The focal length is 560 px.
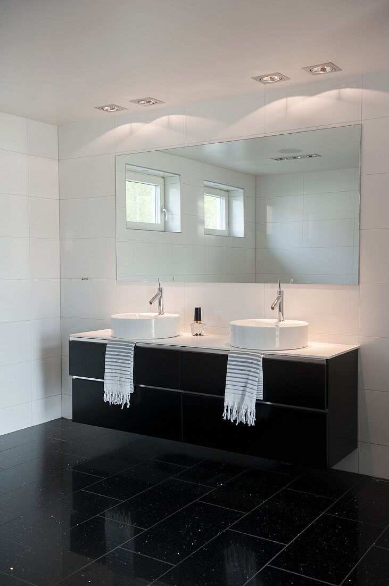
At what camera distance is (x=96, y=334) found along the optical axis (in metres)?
3.79

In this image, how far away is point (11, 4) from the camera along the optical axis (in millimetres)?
2266

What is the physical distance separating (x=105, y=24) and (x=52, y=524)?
2.30 m

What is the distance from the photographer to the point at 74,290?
14.5ft

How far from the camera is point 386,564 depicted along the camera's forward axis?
2.32 meters

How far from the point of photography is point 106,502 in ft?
9.62

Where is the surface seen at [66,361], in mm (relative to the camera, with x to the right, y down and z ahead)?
(-1030, 549, 4516)

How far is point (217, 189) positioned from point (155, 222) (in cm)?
54

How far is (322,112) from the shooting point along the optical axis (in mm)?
3266

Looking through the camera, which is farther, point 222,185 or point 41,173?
point 41,173

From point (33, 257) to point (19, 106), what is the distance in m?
1.10

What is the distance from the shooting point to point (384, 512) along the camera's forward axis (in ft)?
9.18

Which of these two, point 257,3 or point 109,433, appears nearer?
point 257,3

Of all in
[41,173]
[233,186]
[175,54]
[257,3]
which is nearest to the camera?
[257,3]

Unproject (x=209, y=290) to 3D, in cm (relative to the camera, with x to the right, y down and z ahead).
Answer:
(10, -2, 378)

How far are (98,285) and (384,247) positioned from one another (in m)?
2.14

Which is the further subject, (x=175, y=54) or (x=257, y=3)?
(x=175, y=54)

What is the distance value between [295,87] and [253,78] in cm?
31

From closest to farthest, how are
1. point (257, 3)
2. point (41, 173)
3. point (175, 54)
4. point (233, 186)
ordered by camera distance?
point (257, 3) → point (175, 54) → point (233, 186) → point (41, 173)

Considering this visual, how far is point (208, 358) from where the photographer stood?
3.19 m

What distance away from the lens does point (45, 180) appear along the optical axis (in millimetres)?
4363

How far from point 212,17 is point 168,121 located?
1.48m

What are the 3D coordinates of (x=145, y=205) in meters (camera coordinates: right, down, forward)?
(-0.35, -0.61, 3.96)
